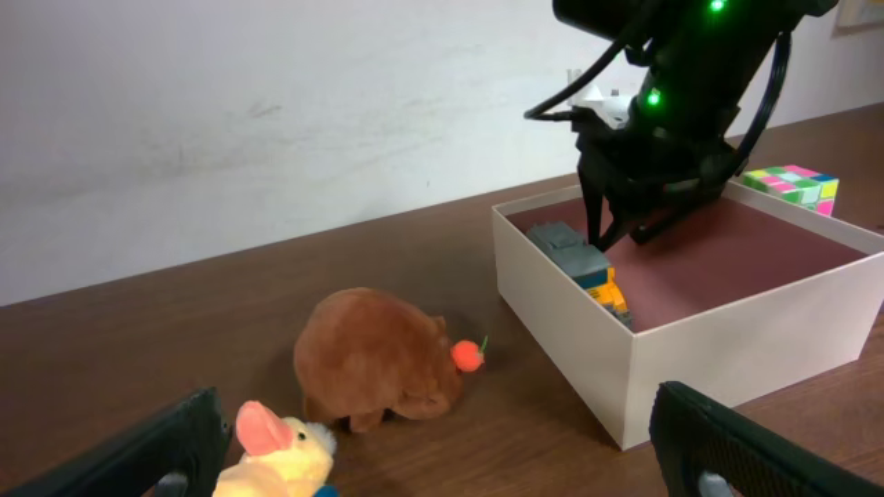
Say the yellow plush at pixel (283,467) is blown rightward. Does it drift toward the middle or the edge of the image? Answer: The middle
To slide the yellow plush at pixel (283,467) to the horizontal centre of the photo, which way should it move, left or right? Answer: Right
